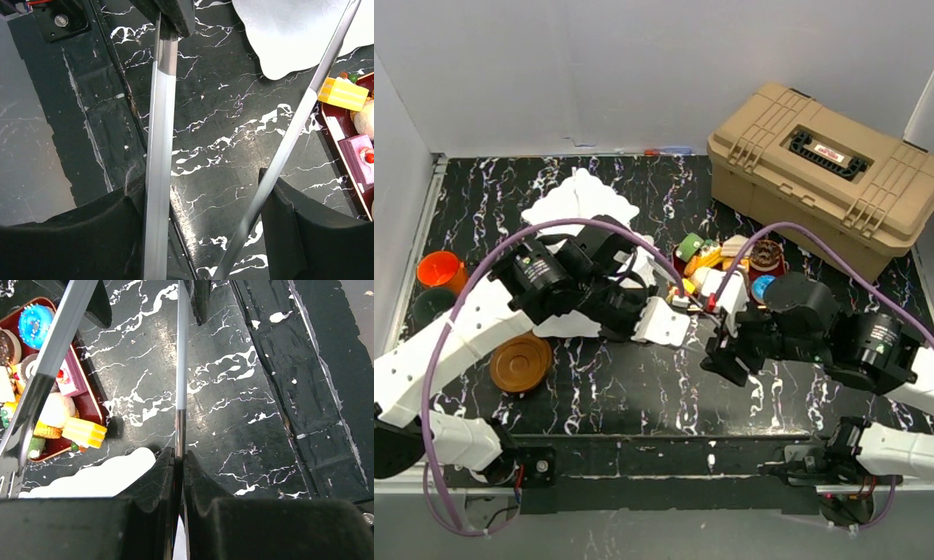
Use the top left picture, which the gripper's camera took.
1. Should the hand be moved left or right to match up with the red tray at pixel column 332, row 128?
right
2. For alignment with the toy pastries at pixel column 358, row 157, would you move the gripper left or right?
right
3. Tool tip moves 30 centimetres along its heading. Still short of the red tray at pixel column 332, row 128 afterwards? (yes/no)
no
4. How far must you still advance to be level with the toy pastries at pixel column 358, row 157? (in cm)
approx. 11.9 centimetres
